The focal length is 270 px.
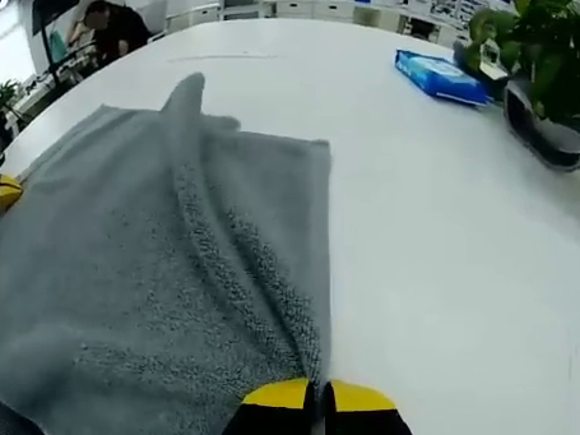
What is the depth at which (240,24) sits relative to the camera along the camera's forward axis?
2.717 ft

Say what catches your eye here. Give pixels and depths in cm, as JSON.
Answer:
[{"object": "tabletop", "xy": [469, 246], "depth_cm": 16.0}]

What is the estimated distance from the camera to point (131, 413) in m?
0.09

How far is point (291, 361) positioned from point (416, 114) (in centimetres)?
30.6

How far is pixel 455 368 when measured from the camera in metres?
0.11

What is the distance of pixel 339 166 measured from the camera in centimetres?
21.5

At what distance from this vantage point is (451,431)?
0.278 feet

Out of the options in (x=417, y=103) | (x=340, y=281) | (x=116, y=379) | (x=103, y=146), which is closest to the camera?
(x=116, y=379)

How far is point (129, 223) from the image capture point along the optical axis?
0.17m

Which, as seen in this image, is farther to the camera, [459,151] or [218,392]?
[459,151]

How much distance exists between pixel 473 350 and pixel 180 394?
0.520 ft

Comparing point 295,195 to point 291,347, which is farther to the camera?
point 295,195

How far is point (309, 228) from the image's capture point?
16.1 centimetres

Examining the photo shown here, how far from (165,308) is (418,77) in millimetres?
439

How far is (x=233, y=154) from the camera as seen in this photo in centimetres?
20.6

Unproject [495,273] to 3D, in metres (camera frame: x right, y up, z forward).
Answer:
(0.143, -0.035, 0.144)

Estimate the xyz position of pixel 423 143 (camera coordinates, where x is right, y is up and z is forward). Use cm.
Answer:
(13.4, 7.9, 24.3)

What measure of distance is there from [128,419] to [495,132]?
46.9 cm
